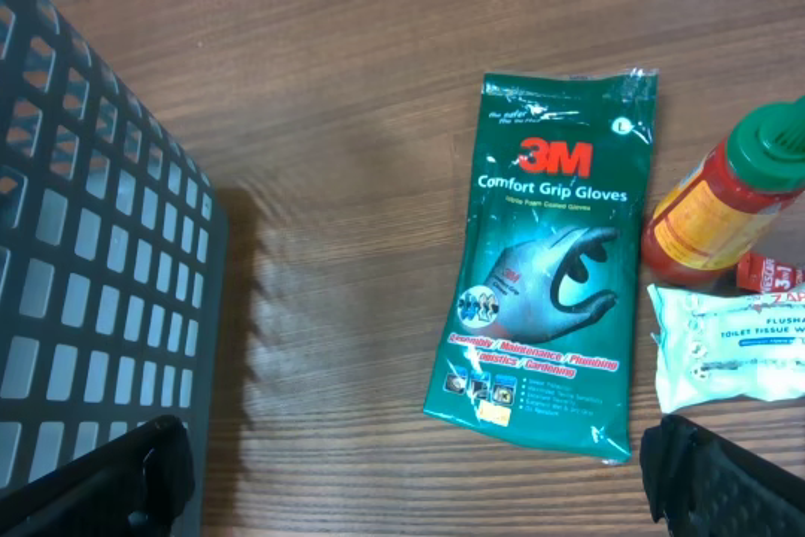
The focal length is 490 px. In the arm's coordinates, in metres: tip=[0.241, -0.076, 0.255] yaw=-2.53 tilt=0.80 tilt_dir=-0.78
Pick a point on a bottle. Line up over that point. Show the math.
Bottle: pixel (759, 169)
Going straight down, the gripper lands at: (489, 438)
Error right in the image ≈ 0.133 m
Error up in the image ≈ 0.116 m
Image right, in the arm's axes = (cos(yaw), sin(yaw)) = (cos(-2.53), sin(-2.53)) = (-0.819, -0.574)
Image up, in the arm's axes = (-sin(yaw), cos(yaw)) = (0.574, -0.819)
Move = error right × image right + error up × image up = 0.133 × (-0.819, -0.574) + 0.116 × (0.574, -0.819) = (-0.042, -0.171) m
New position = tip + move = (0.241, -0.076) + (-0.042, -0.171) = (0.199, -0.247) m
Length of the move = √((-0.042)² + (-0.171)²) = 0.176 m
Lined up before the move (within 0.02 m)? 0.176 ≥ 0.02, so no
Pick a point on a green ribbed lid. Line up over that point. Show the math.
Green ribbed lid: pixel (783, 142)
Going straight down, the gripper lands at: (489, 438)
Error right in the image ≈ 0.141 m
Error up in the image ≈ 0.124 m
Image right, in the arm's axes = (cos(yaw), sin(yaw)) = (cos(-2.53), sin(-2.53)) = (-0.819, -0.574)
Image up, in the arm's axes = (-sin(yaw), cos(yaw)) = (0.574, -0.819)
Move = error right × image right + error up × image up = 0.141 × (-0.819, -0.574) + 0.124 × (0.574, -0.819) = (-0.044, -0.182) m
New position = tip + move = (0.241, -0.076) + (-0.044, -0.182) = (0.197, -0.258) m
Length of the move = √((-0.044)² + (-0.182)²) = 0.187 m
Lined up before the move (within 0.02 m)? 0.187 ≥ 0.02, so no
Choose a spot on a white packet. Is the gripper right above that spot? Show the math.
White packet: pixel (769, 348)
Going straight down, the gripper lands at: (489, 438)
Error right in the image ≈ 0.175 m
Error up in the image ≈ 0.053 m
Image right, in the arm's axes = (cos(yaw), sin(yaw)) = (cos(-2.53), sin(-2.53)) = (-0.819, -0.574)
Image up, in the arm's axes = (-sin(yaw), cos(yaw)) = (0.574, -0.819)
Move = error right × image right + error up × image up = 0.175 × (-0.819, -0.574) + 0.053 × (0.574, -0.819) = (-0.113, -0.144) m
New position = tip + move = (0.241, -0.076) + (-0.113, -0.144) = (0.128, -0.220) m
Length of the move = √((-0.113)² + (-0.144)²) = 0.183 m
Lined up (within 0.02 m)? 0.183 ≥ 0.02, so no
